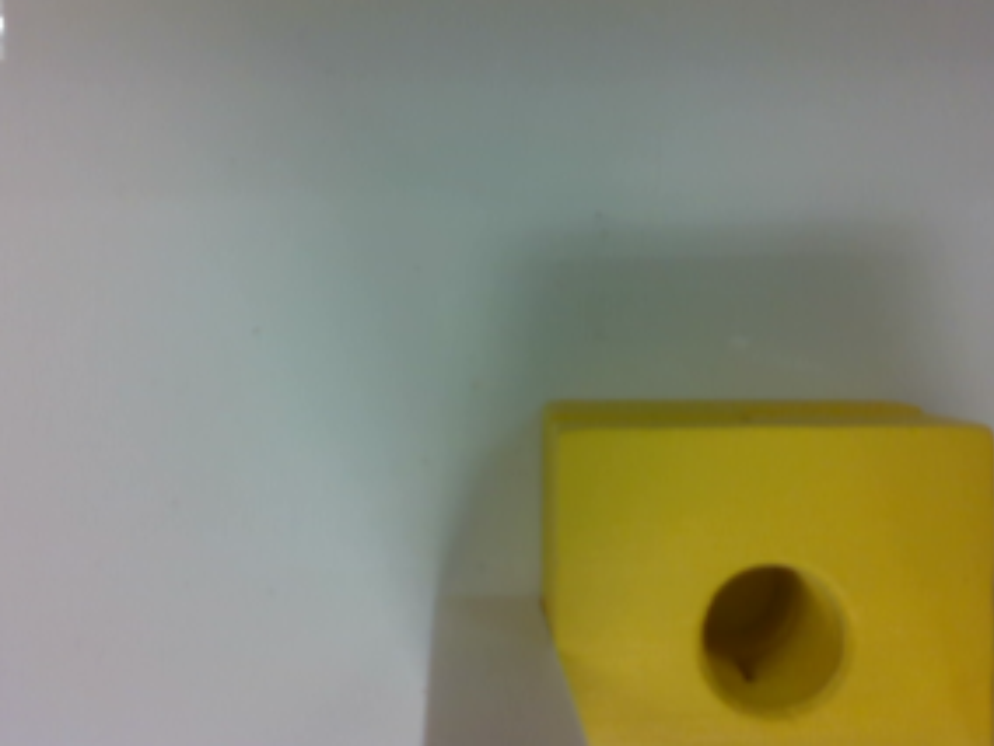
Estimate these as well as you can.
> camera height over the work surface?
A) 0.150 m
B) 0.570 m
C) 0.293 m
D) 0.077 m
A
